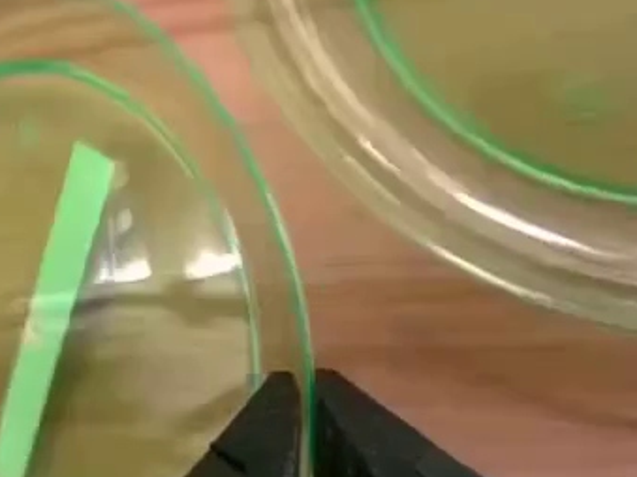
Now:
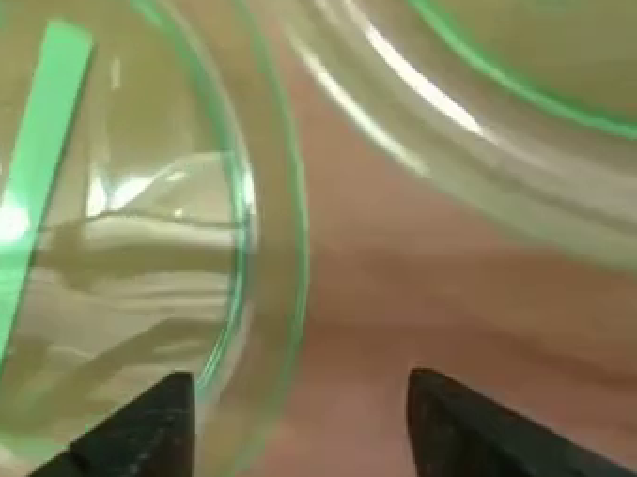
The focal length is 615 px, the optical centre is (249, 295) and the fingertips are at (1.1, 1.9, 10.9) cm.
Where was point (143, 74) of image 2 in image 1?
[154, 174]
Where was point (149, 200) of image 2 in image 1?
[165, 287]
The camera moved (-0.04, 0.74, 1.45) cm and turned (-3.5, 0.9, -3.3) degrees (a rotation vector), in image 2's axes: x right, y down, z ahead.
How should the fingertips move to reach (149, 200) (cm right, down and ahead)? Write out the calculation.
In image 1: (165, 287)
Lens distortion: small
With the camera's turn undone = (165, 287) rotated by (3.5, -0.9, 3.3) degrees = (157, 244)
Shift in y = 244 - 200 = 44 px
Pixels from centre = 244 - 295 = -51 px
Depth = (focal length * move down - pixels from centre * move ahead) / shift = (615 * 0.74 - (-51) * 1.45) / 44 = (455.1 - (-73.95)) / 44 = 529.05 / 44 = 12.0 cm
Right of the camera = (x - centre x) * depth / focal length = (149 - 249) * 12.0 / 615 = -2.0 cm
Down from the camera = (y - centre y) * depth / focal length = (200 - 295) * 12.0 / 615 = -1.9 cm
From the fingertips = (right, down, depth) - fingertips = (-2.0, -1.9, 12.0) - (1.1, 1.9, 10.9) = (-3.1, -3.8, 1.1) cm
Between the fingers? no
